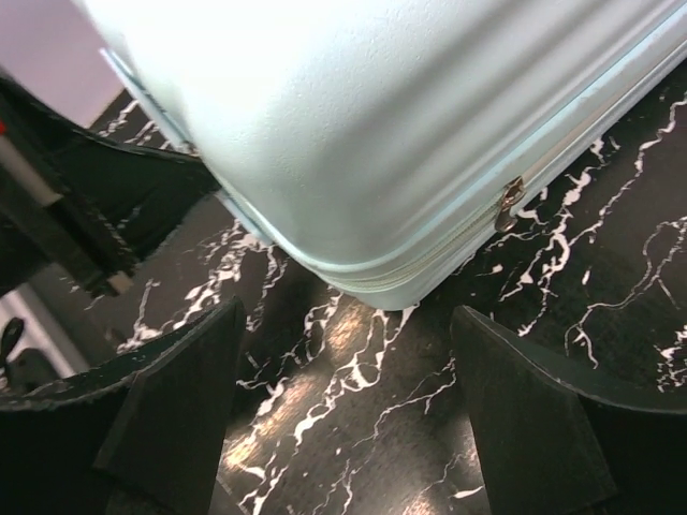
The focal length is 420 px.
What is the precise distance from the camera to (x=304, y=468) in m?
0.305

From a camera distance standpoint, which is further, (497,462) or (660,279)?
(660,279)

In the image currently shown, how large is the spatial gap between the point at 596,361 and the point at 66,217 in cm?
31.4

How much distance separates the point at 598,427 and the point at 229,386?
0.353 ft

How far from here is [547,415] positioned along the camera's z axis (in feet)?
0.254

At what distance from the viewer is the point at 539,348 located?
0.102 meters

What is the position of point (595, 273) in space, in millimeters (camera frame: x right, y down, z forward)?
(173, 8, 292)

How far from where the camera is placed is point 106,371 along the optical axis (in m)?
0.088

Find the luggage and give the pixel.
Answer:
(354, 129)

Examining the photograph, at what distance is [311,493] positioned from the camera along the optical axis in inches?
11.81

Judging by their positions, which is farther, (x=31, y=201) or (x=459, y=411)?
(x=459, y=411)

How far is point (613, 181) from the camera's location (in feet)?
0.998

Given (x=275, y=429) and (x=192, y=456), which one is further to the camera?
(x=275, y=429)

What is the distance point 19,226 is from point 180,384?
0.360 ft

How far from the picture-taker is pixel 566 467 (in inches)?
2.79

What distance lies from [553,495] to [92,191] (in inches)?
7.97

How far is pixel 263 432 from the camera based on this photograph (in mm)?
319

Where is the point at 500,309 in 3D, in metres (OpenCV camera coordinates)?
(0.110, 0.034, 0.301)
